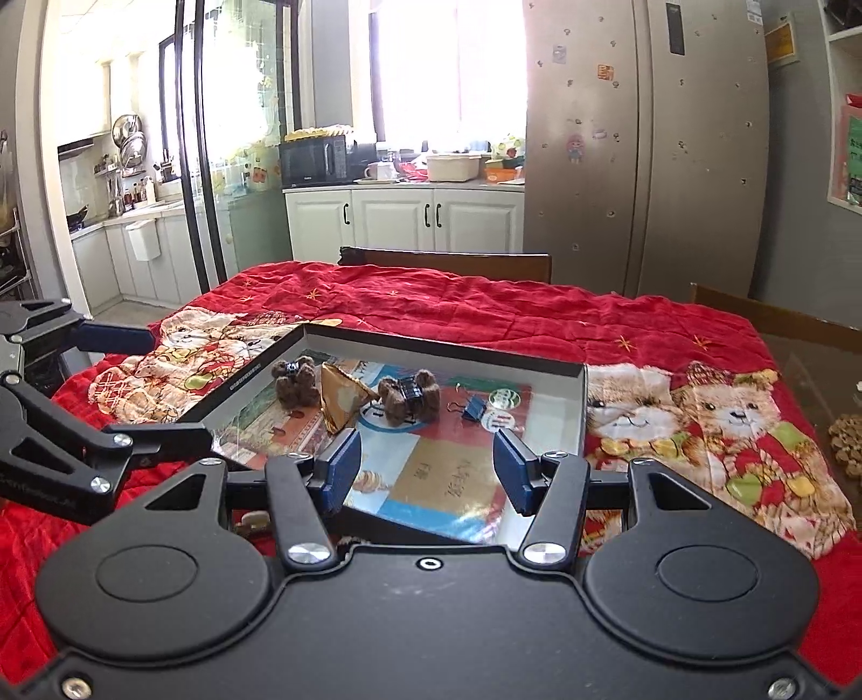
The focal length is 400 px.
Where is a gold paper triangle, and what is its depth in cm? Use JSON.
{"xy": [342, 401], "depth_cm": 33.6}
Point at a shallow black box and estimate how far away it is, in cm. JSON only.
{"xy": [453, 356], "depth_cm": 40.0}
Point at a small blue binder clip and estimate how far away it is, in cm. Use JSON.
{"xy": [474, 410], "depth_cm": 35.1}
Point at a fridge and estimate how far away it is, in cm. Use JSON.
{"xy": [647, 146], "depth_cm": 107.1}
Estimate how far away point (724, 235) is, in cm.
108.1
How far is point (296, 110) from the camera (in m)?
2.091
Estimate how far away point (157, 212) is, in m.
2.264
